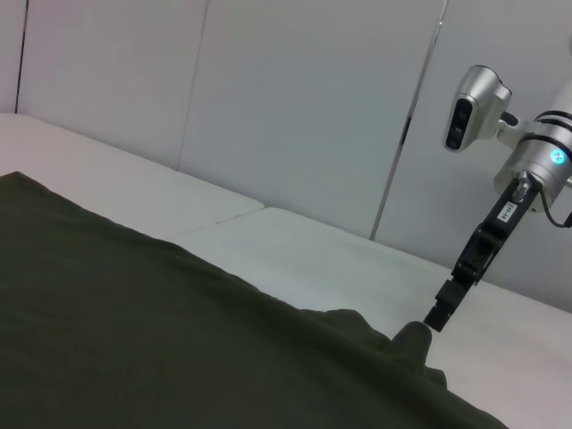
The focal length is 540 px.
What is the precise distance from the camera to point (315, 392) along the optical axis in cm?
40.0

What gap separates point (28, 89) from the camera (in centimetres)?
100.8

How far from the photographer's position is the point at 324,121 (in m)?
0.806

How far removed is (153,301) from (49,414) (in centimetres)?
16.0

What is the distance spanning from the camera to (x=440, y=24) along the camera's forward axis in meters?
0.715

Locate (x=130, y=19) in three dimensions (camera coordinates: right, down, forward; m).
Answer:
(-0.242, -0.323, 0.893)

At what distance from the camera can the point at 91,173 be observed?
0.784 meters

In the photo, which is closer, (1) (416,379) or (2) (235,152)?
(1) (416,379)

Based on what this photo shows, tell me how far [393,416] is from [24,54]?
36.23 inches

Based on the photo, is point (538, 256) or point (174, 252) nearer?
point (174, 252)

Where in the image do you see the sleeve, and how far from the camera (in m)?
(407, 338), 0.504 m

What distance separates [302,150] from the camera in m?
0.830

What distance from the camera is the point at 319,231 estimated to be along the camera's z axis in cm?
79.8

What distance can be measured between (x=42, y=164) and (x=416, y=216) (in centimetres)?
53.2

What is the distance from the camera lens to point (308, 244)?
0.727 m

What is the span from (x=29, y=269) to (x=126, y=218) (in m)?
0.183

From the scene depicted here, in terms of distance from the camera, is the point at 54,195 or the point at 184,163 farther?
the point at 184,163

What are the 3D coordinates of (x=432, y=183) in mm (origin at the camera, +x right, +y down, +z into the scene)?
(213, -47, 764)
